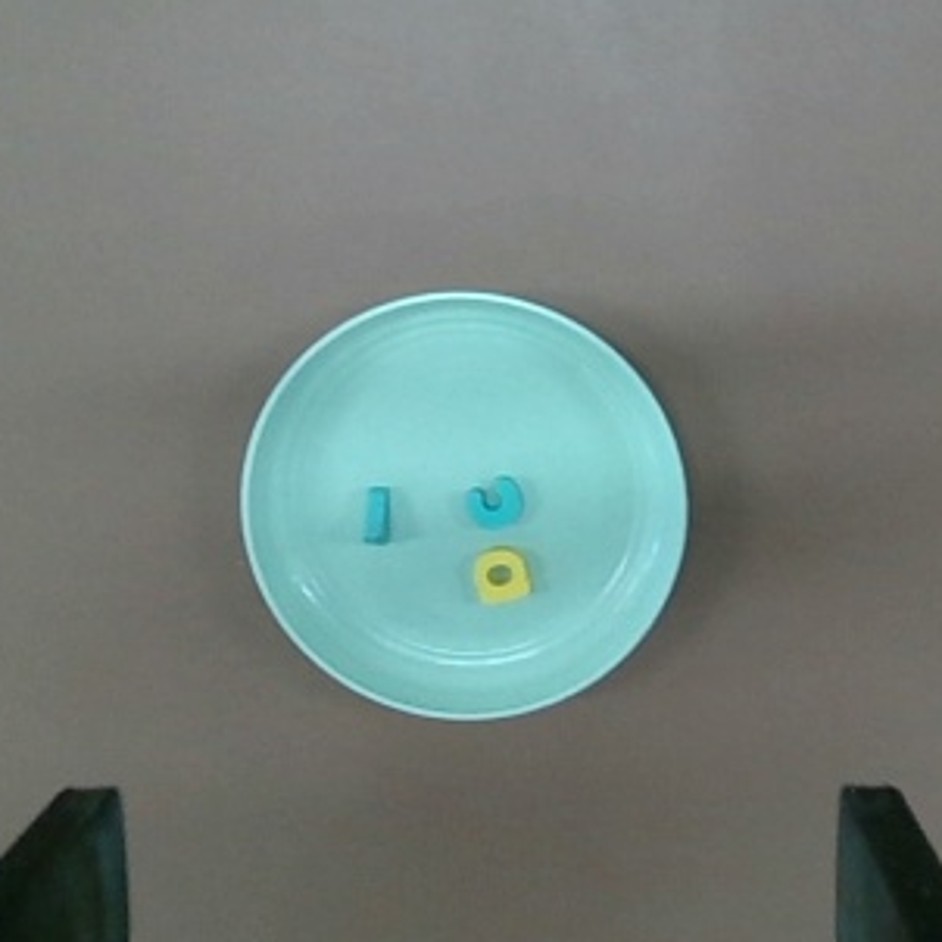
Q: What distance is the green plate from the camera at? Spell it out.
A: fifty-five centimetres
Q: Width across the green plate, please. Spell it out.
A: twenty centimetres
